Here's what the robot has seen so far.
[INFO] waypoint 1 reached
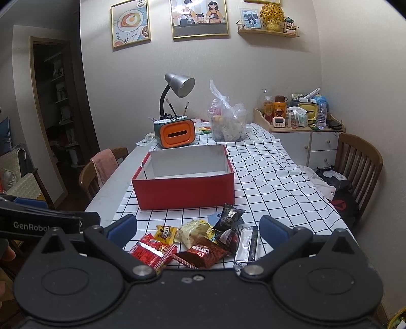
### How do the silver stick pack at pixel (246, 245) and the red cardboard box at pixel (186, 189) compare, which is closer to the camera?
silver stick pack

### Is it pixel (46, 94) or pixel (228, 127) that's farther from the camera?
pixel (46, 94)

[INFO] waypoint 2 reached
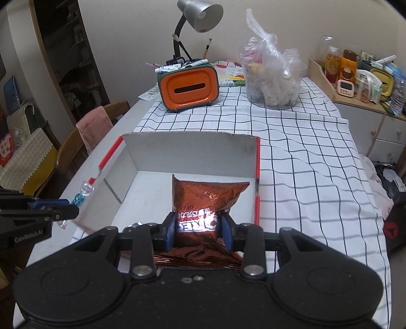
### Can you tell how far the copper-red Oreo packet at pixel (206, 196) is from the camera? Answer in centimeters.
14.3

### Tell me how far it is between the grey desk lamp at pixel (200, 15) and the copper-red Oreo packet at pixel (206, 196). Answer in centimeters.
63.0

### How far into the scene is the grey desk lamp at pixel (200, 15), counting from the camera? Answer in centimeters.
46.6

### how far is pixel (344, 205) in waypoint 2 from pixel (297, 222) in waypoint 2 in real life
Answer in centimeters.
10.8

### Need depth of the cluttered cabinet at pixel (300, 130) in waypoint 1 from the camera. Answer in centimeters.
101.3

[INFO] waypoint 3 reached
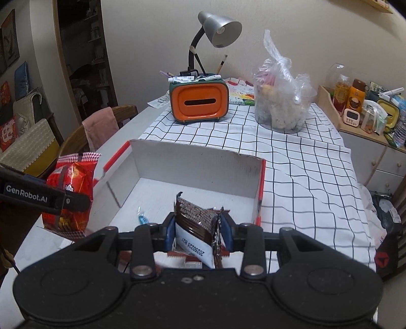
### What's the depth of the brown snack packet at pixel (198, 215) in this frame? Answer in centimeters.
12.9

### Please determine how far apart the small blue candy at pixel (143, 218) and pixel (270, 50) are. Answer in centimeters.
58.0

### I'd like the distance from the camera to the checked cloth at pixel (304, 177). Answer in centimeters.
40.8

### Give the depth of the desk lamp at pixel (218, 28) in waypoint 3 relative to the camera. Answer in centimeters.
49.7

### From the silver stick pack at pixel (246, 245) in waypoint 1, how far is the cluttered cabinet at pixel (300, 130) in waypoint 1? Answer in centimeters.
92.0

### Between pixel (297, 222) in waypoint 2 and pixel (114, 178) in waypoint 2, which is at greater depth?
pixel (114, 178) in waypoint 2

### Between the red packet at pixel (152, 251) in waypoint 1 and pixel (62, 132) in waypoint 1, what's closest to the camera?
red packet at pixel (152, 251) in waypoint 1

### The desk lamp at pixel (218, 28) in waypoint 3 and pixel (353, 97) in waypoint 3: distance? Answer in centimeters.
59.9

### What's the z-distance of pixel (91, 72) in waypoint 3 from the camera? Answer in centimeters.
263.0

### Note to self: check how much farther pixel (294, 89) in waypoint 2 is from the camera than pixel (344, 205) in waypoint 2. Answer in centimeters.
21.9

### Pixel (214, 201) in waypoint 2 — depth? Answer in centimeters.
13.9

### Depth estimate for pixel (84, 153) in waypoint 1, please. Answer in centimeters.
271.2

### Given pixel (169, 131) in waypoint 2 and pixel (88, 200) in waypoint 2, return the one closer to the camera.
pixel (88, 200) in waypoint 2

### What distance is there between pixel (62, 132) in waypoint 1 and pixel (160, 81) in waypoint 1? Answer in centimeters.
282.9

